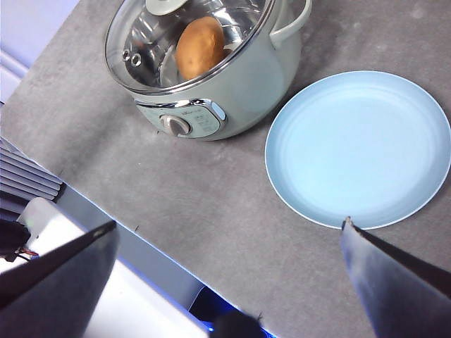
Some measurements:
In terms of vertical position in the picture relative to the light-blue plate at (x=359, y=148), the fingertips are further down.
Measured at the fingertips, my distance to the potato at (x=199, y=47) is 13.2in.
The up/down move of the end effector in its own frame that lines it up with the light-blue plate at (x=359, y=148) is 1.7in down.
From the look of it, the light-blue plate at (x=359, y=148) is 15.0in from the camera.
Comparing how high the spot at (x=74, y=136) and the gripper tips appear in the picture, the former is higher.
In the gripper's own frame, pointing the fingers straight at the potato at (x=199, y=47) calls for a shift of 1.6in left and 2.7in up.
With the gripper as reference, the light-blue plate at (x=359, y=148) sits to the right.
